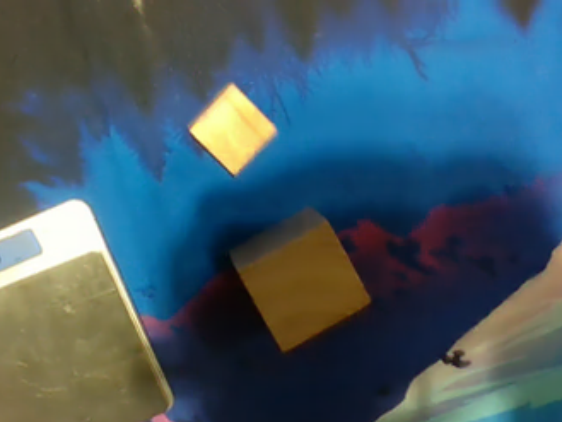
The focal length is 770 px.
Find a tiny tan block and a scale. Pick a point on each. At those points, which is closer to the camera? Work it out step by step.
Tiny tan block: pixel (233, 128), depth: about 36.4 cm
Scale: pixel (19, 299), depth: about 40.2 cm
Comparison: 36.4 < 40.2
Answer: tiny tan block
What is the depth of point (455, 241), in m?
0.41
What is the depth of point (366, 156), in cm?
39.9
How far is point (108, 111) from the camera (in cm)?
38.9
